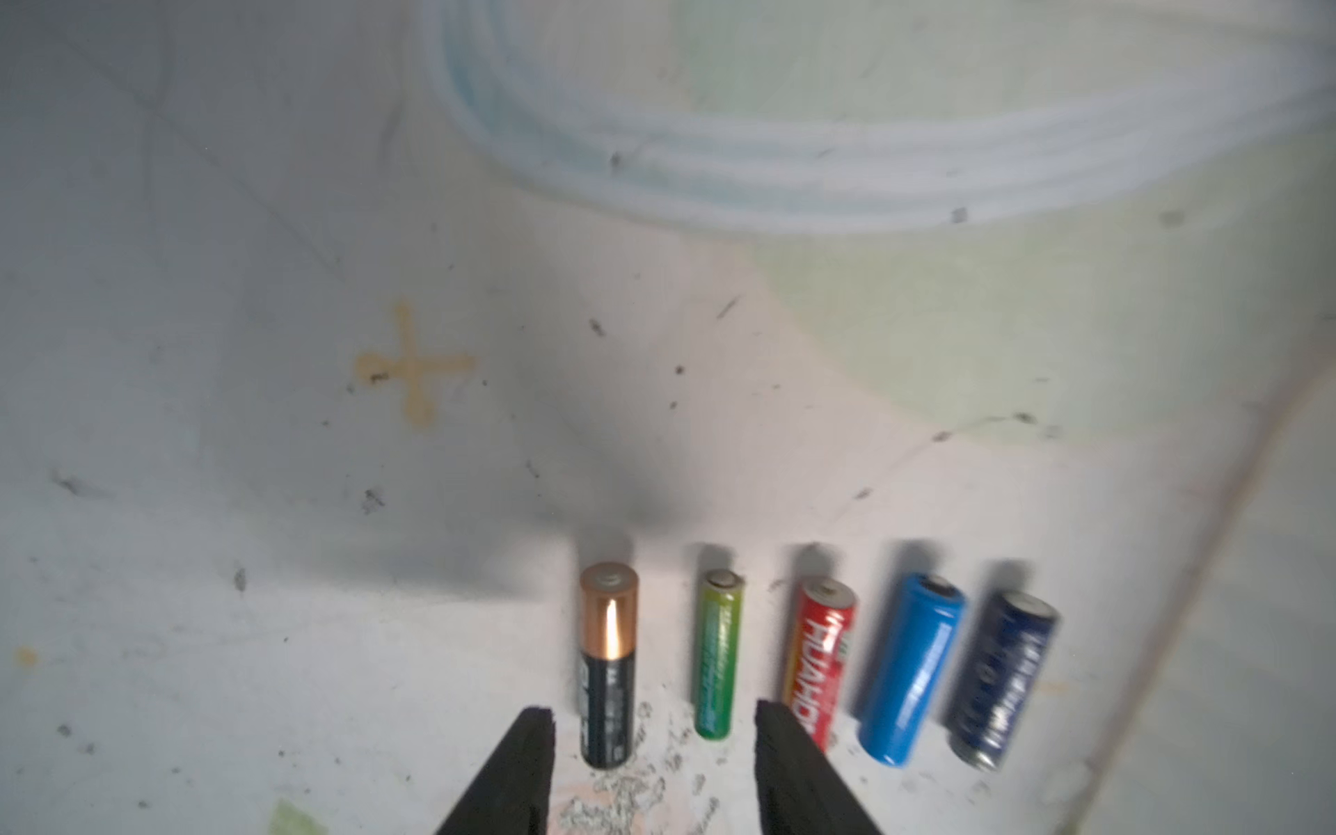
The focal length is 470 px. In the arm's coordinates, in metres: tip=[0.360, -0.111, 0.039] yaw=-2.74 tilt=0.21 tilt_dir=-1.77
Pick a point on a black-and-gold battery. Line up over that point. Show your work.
Black-and-gold battery: at (607, 666)
Where the gripper would land: (643, 620)
Offset right in the image ~ -0.009 m
Offset up in the image ~ -0.001 m
Image right, in the arm's axes = (cos(yaw), sin(yaw)) = (cos(-2.74), sin(-2.74)) = (-0.920, -0.391)
Image up, in the arm's axes = (-sin(yaw), cos(yaw)) = (0.391, -0.920)
Move = offset right * image right + offset up * image up = -0.009 * (-0.920, -0.391) + (-0.001) * (0.391, -0.920) = (0.008, 0.004) m
Target = tip + move = (0.360, -0.111) + (0.008, 0.004) = (0.368, -0.107) m
Distance to move = sqrt(0.008**2 + 0.004**2) = 0.009 m
Lined up to begin with (within 0.02 m)? 0.009 < 0.02, so yes
